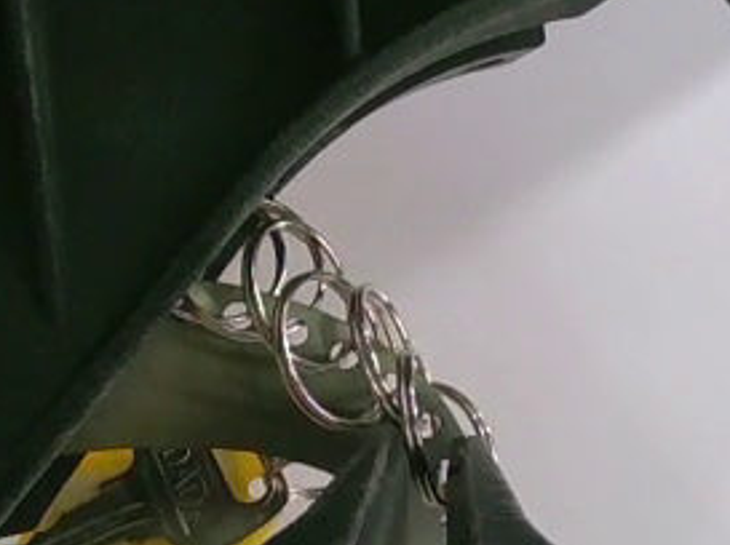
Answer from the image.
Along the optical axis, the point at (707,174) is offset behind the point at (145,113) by 0.686 metres.
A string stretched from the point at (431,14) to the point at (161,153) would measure 0.038 metres.
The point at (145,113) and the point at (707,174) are 0.751 metres apart.
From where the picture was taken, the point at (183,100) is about 0.131 metres away.
